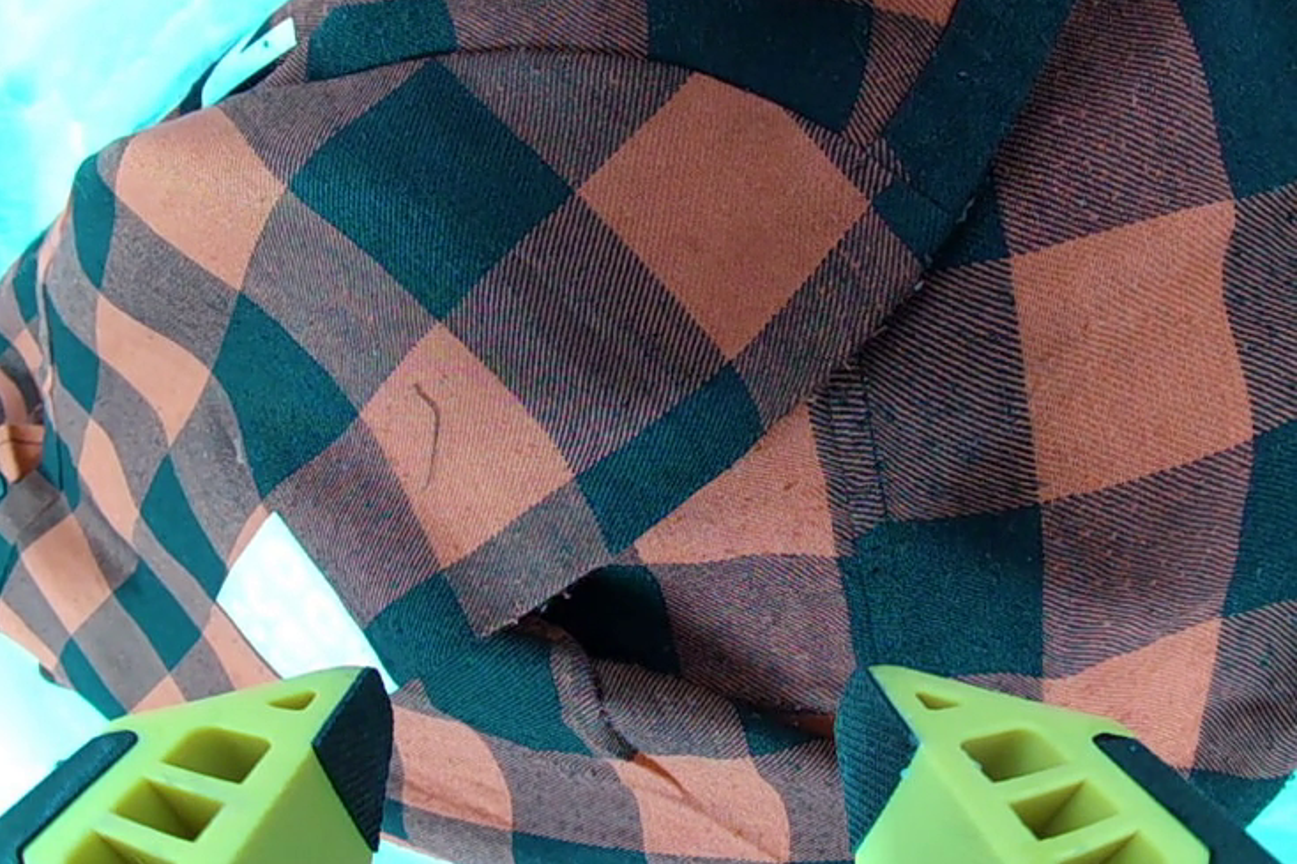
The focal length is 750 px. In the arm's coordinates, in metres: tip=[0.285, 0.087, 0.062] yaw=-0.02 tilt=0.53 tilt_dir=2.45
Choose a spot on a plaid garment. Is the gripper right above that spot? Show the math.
Plaid garment: pixel (730, 280)
Going straight down, the gripper lands at: (731, 568)
Error right in the image: about 0.002 m
Error up in the image: about 0.053 m
Image right, in the arm's axes = (cos(yaw), sin(yaw)) = (cos(-0.02), sin(-0.02)) = (1.000, -0.020)
Image up, in the arm's axes = (-sin(yaw), cos(yaw)) = (0.020, 1.000)
Move = error right * image right + error up * image up = 0.002 * (1.000, -0.020) + 0.053 * (0.020, 1.000) = (0.003, 0.053) m
Target = tip + move = (0.285, 0.087) + (0.003, 0.053) = (0.288, 0.140) m
Distance to move = sqrt(0.003^2 + 0.053^2) = 0.053 m
Lined up (within 0.02 m)? 0.053 >= 0.02, so no
